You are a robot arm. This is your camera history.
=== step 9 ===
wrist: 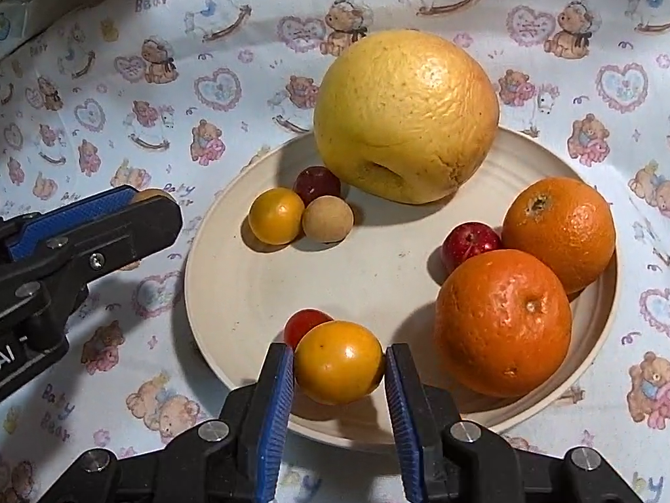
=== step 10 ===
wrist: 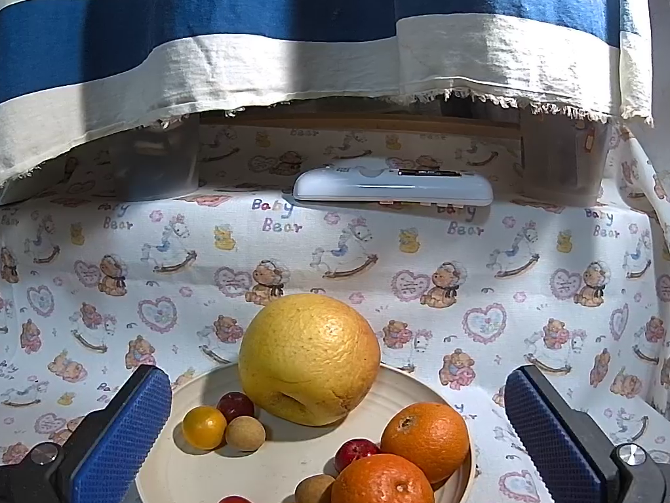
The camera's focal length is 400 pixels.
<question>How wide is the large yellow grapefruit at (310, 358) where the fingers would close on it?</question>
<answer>Side to side, the width of the large yellow grapefruit at (310, 358) is about 8.5 centimetres.</answer>
